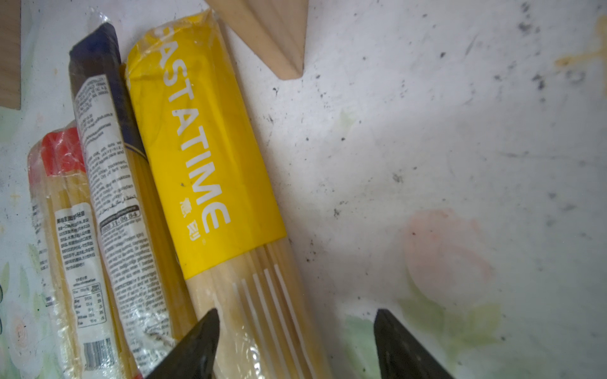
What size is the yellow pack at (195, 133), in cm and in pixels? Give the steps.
Physical span ≈ 14.0 cm
Endpoints: (161, 26), (235, 256)
Span in the image = sqrt((235 - 161)^2 + (256 - 26)^2) = 242 px
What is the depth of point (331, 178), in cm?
11.8
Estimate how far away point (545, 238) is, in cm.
8.5
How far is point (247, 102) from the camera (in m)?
0.138
